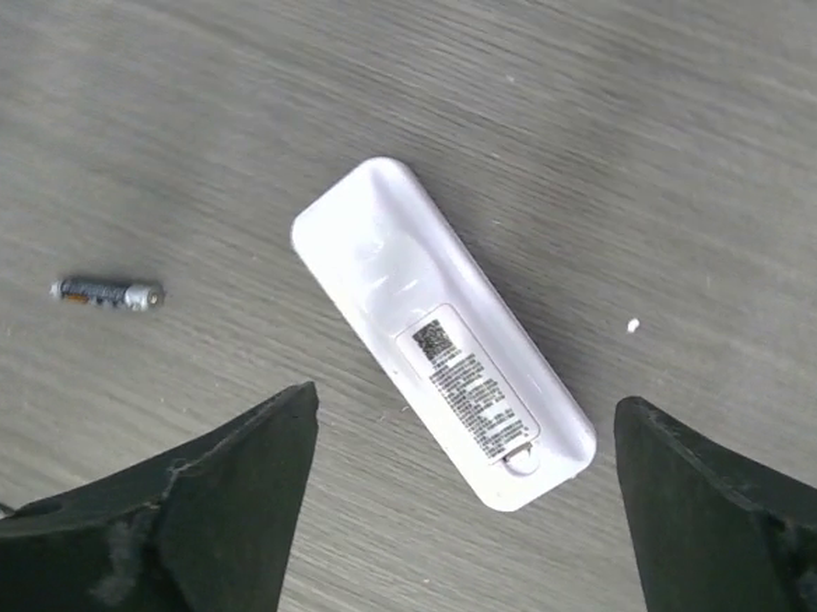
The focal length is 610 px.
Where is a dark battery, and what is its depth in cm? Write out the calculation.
Pixel: (136, 296)
Endpoints: (51, 290), (164, 298)
Span in the image = sqrt((164 - 51)^2 + (298 - 290)^2) = 113 px
Real span: about 4.4 cm
Distance = focal length * real span / span in the image = 610 * 4.4 / 113 = 23.8 cm
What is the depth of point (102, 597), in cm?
6.5
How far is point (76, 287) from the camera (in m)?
0.237
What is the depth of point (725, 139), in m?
0.201
